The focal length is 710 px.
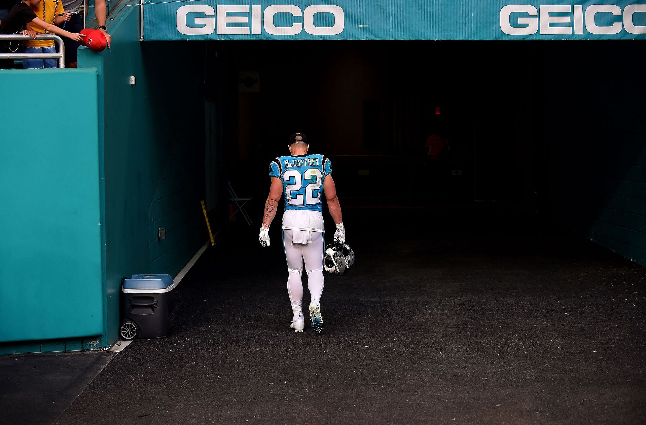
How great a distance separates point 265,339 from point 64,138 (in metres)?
2.46

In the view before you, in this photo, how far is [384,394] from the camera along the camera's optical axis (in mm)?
4988

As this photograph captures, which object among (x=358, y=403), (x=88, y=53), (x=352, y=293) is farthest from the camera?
(x=352, y=293)

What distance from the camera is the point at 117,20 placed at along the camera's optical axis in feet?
21.8

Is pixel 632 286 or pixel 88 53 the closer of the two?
pixel 88 53

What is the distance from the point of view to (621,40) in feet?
33.2

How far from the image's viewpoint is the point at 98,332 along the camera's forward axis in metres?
6.04

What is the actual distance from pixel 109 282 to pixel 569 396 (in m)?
3.83

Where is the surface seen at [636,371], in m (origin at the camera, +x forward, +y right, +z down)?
(5.43, 2.40, 1.21)

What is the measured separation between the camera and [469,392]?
5.00 m

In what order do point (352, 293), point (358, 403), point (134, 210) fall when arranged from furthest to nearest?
point (352, 293) > point (134, 210) > point (358, 403)

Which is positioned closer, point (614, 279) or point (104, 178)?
point (104, 178)

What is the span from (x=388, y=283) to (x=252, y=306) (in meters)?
2.01

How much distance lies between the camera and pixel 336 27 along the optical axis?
7352mm

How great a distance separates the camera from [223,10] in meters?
7.30

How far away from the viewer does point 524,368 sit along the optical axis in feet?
18.2

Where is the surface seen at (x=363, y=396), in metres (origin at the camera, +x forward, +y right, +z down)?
(4.94, 0.28, 1.28)

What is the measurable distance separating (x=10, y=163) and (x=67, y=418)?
2311 mm

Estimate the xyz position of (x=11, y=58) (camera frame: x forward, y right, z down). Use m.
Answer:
(6.05, -2.65, -1.32)

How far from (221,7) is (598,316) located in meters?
4.95

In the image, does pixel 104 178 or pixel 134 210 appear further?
pixel 134 210

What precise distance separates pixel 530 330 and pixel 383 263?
12.6 ft

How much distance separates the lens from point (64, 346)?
238 inches
